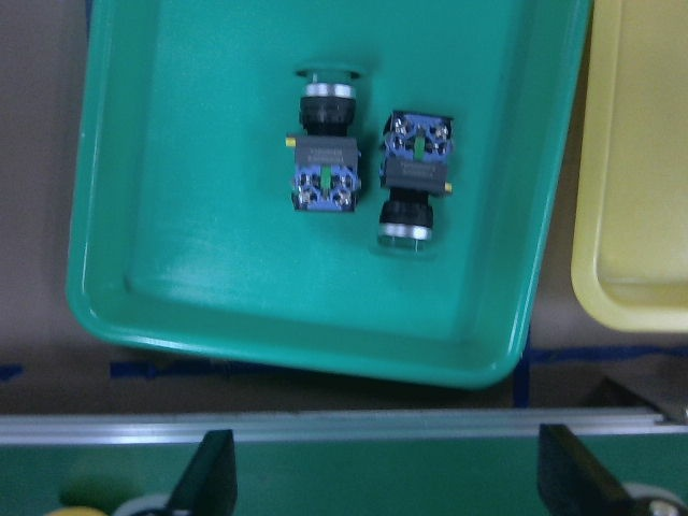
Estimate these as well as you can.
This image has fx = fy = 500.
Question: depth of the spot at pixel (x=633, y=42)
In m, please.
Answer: Approx. 0.284m

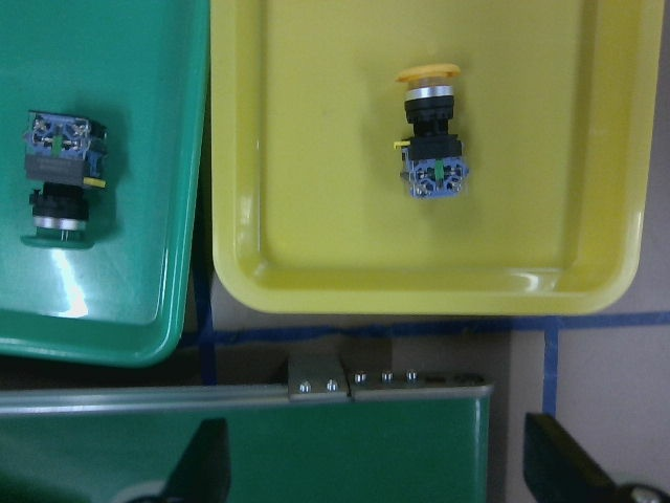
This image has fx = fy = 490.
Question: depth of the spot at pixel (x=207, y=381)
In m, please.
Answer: Approx. 0.328m

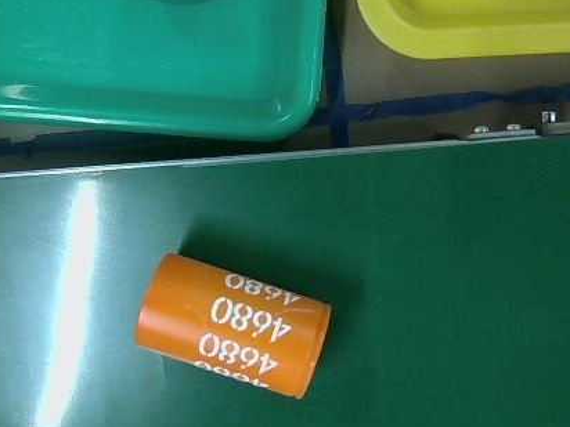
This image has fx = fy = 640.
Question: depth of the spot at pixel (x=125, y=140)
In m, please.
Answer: Approx. 0.375m

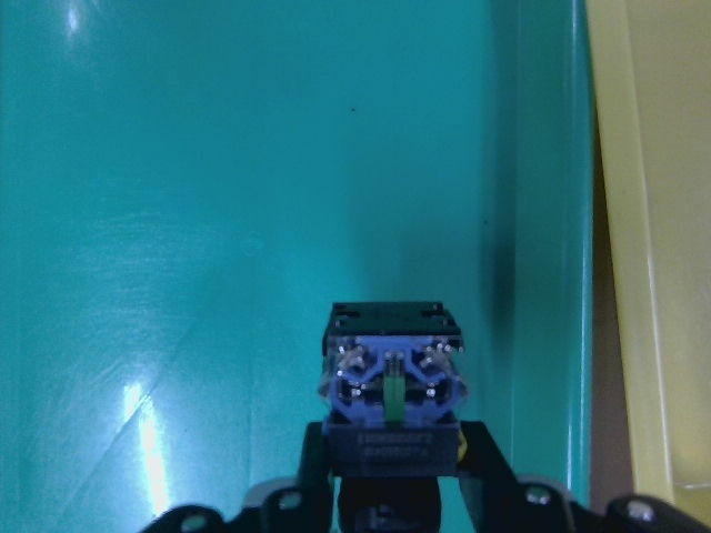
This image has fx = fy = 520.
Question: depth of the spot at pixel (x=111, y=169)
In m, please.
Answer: Approx. 0.206m

